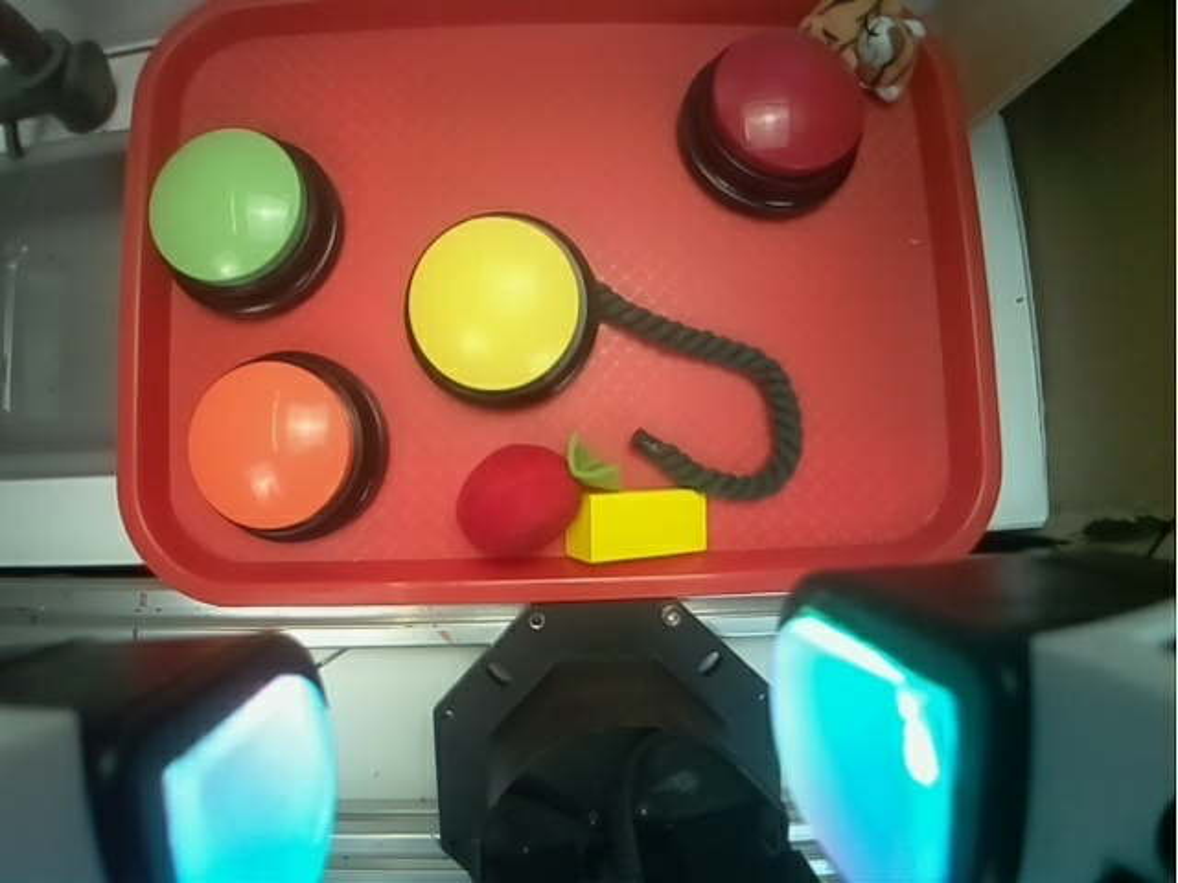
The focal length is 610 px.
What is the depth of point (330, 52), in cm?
28.9
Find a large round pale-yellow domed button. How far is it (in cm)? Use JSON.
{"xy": [494, 306], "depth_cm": 25.2}
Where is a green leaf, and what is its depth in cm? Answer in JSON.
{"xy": [589, 468], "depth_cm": 25.5}
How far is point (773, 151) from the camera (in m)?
0.26
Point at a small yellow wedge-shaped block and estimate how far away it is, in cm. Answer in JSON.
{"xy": [635, 527], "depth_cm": 26.9}
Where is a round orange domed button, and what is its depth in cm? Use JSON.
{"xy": [273, 442], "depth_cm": 24.7}
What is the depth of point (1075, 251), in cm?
27.4
